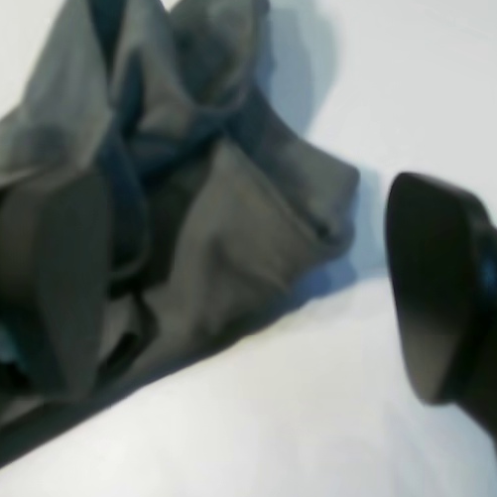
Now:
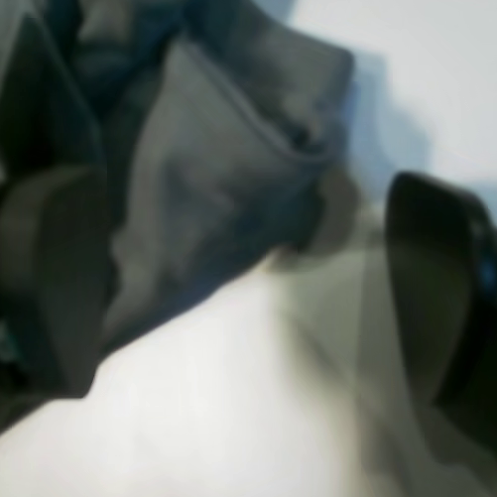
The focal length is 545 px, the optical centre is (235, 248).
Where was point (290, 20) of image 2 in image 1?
[307, 137]
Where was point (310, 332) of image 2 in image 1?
[322, 378]
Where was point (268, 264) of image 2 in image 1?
[287, 324]
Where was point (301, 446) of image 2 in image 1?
[312, 469]
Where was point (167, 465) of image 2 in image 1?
[195, 484]
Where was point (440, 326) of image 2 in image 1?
on the gripper
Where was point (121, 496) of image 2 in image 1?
out of view
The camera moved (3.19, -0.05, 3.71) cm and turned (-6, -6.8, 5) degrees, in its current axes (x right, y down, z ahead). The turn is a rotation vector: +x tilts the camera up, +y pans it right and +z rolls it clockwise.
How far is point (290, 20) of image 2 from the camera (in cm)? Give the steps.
Match in image 1: (307, 137)
Lens distortion: small
Corrected for the turn = (307, 137) rotated by (6, 6.8, -5) degrees = (364, 64)
Shift in x = 364 - 290 = 74 px
Pixels from centre = 364 - 235 = 129 px
Depth = (focal length * move right - pixels from centre * move ahead) / shift = (545 * 3.19 - 129 * 3.71) / 74 = (1738.55 - 478.59) / 74 = 1259.96 / 74 = 17.0 cm
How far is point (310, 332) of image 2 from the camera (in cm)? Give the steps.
Match in image 1: (322, 378)
Lens distortion: small
Corrected for the turn = (322, 378) rotated by (6, 6.8, -5) degrees = (396, 311)
Shift in x = 396 - 310 = 86 px
Pixels from centre = 396 - 235 = 161 px
Depth = (focal length * move right - pixels from centre * move ahead) / shift = (545 * 3.19 - 161 * 3.71) / 86 = (1738.55 - 597.31) / 86 = 1141.24 / 86 = 13.3 cm
